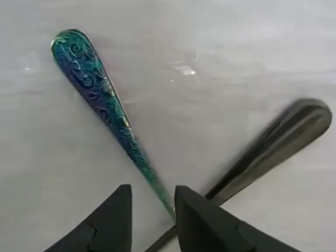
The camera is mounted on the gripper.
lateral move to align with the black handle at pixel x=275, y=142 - Right: 2.3 in.
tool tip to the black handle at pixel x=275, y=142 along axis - 1.1 in.
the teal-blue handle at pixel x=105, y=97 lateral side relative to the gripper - Left.
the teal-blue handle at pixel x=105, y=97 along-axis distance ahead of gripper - 1.1 in.
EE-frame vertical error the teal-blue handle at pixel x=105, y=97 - Up: 1.3 in.
